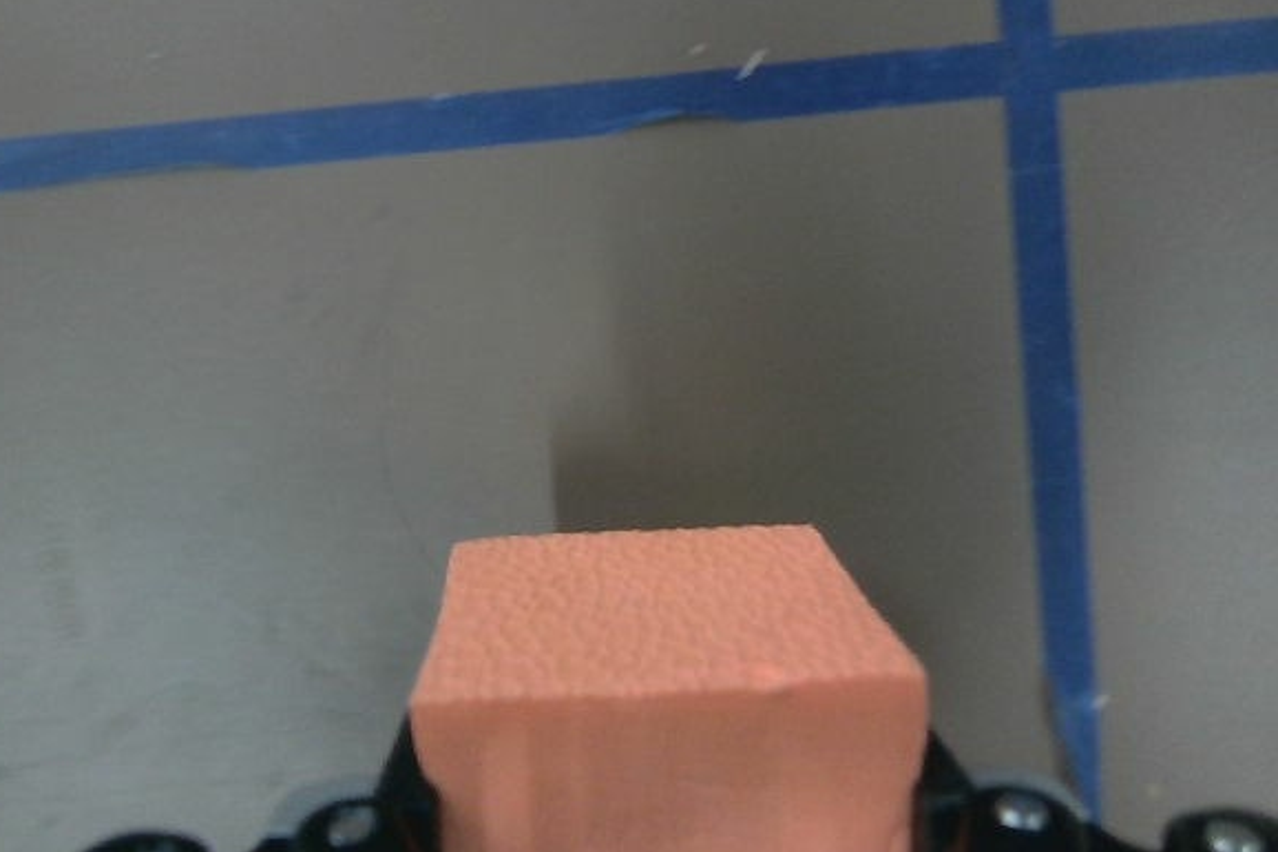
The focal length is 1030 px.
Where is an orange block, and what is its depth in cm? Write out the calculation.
Position in the image: (682, 700)
Endpoints: (412, 699), (925, 699)
Span in the image = 925 - 412 = 513 px
Real span ~ 6.1 cm
Distance from the camera = focal length * real span / span in the image = 1030 * 6.1 / 513 = 12.2 cm
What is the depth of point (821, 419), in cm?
19.2
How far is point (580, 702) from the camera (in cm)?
12.0
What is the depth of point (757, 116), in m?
0.185
